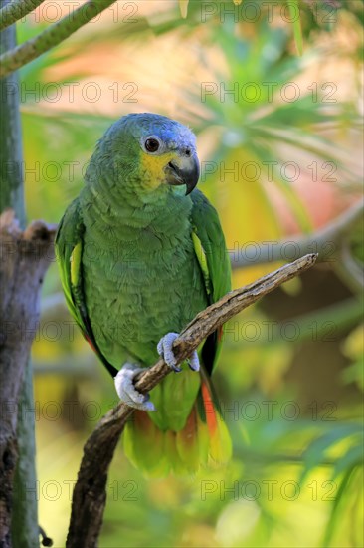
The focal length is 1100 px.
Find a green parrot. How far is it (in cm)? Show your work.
Position in the image: (148, 286)
Endpoints: (127, 116), (175, 471)
Apparent span = √((175 − 127)² + (471 − 116)²) = 358 px
True span ≈ 29.0 cm
Distance from the camera = focal length × true span ÷ apparent span = 1100 × 29.0 ÷ 358 = 89.1 cm
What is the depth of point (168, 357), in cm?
79.5
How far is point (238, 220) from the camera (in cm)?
112.0
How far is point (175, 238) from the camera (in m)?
0.882
